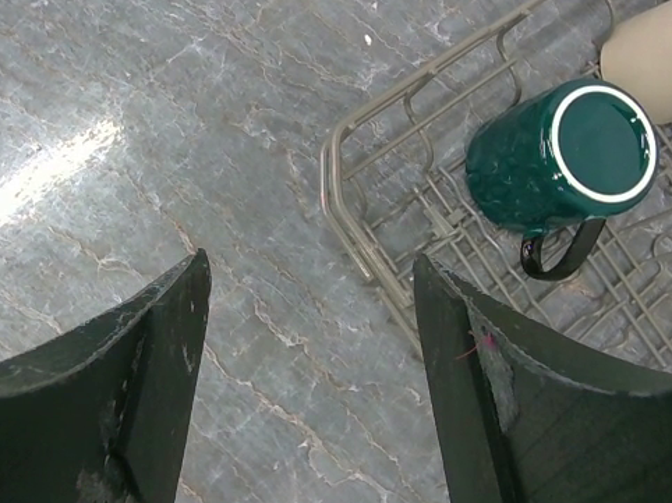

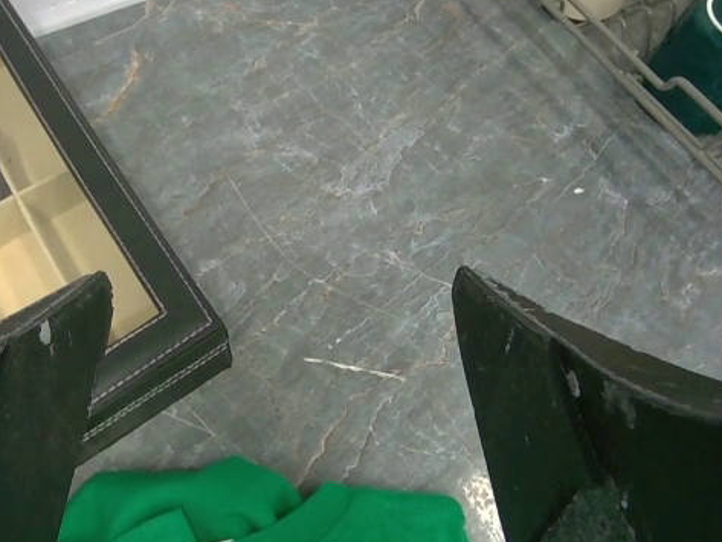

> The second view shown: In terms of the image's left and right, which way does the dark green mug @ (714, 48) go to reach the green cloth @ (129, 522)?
Left.
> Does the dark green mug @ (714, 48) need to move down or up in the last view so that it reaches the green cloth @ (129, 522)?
Down.
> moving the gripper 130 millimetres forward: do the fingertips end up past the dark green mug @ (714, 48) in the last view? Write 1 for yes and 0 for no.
0
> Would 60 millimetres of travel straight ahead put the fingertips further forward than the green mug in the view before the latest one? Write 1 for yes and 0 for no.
0
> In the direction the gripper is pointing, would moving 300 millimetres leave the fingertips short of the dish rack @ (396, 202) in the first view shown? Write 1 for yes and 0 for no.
0
